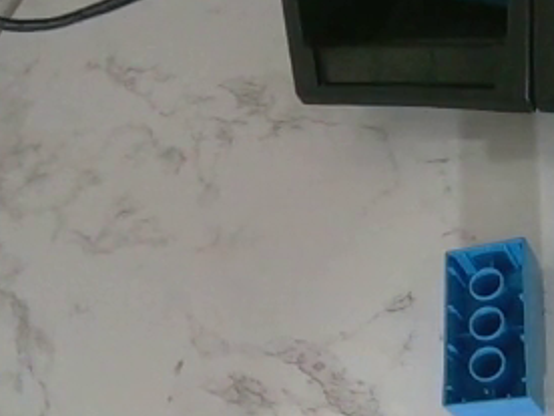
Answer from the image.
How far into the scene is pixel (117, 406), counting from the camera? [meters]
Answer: Around 0.386 meters.
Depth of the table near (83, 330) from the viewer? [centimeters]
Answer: Maybe 43.0 centimeters.
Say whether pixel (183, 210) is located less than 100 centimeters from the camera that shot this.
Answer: Yes
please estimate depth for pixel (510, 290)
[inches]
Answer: Roughly 11.2 inches.
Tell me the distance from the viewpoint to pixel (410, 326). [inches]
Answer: Around 12.6 inches.
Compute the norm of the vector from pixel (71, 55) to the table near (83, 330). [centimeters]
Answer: Just about 24.4 centimeters.
